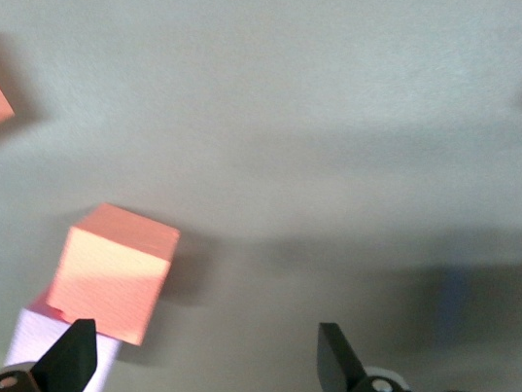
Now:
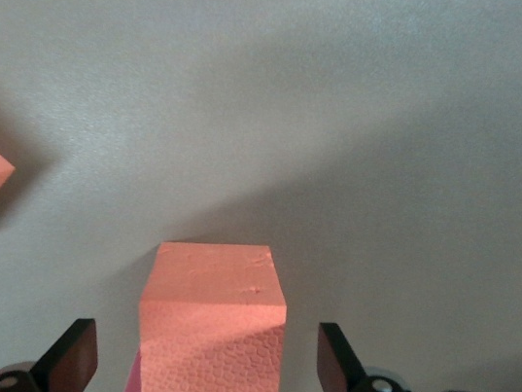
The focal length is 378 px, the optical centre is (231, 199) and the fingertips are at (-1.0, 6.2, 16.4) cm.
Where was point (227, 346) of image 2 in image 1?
[121, 277]
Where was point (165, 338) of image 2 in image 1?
[81, 259]
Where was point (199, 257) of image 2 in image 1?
[125, 219]
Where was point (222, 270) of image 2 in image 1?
[137, 231]
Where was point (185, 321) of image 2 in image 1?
[98, 250]
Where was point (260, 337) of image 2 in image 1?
[145, 278]
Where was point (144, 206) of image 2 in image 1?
[99, 172]
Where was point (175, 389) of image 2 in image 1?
[76, 298]
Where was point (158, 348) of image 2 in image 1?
[74, 265]
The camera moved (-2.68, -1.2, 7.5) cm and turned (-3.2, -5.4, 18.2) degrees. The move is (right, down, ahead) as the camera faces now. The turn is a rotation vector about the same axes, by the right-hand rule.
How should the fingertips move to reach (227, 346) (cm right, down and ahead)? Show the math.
In image 1: (121, 277)
Lens distortion: small
Corrected for the turn = (121, 277) rotated by (3.2, 5.4, -18.2) degrees = (185, 278)
Disparity in y = 278 − 346 = -68 px
Pixels from centre = 278 − 199 = 79 px
Depth = (focal length × move down − pixels from centre × move ahead) / disparity = (378 × (-1.2) − 79 × 7.5) / (-68) = (-453.6 − 592.5) / (-68) = -1046.1 / (-68) = 15.4 cm
Right of the camera = (x − centre x) × depth / focal length = (227 − 231) × 15.4 / 378 = -0.2 cm
Down from the camera = (y − centre y) × depth / focal length = (346 − 199) × 15.4 / 378 = 6.0 cm
Offset = (right, down, depth) − fingertips = (-0.2, 6.0, 15.4) − (-1.0, 6.2, 16.4) = (0.8, -0.2, -1.0) cm
Would closing now pinch that exact spot? yes
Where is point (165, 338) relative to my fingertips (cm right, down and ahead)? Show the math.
In image 1: (81, 259)
Lens distortion: small
Corrected for the turn = (81, 259) rotated by (3.2, 5.4, -18.2) degrees = (143, 273)
Disparity in y = 273 − 338 = -65 px
Pixels from centre = 273 − 199 = 74 px
Depth = (focal length × move down − pixels from centre × move ahead) / disparity = (378 × (-1.2) − 74 × 7.5) / (-65) = (-453.6 − 555) / (-65) = -1008.6 / (-65) = 15.5 cm
Right of the camera = (x − centre x) × depth / focal length = (165 − 231) × 15.5 / 378 = -2.7 cm
Down from the camera = (y − centre y) × depth / focal length = (338 − 199) × 15.5 / 378 = 5.7 cm
Offset = (right, down, depth) − fingertips = (-2.7, 5.7, 15.5) − (-1.0, 6.2, 16.4) = (-1.7, -0.5, -0.9) cm
Would closing now pinch that exact spot? yes
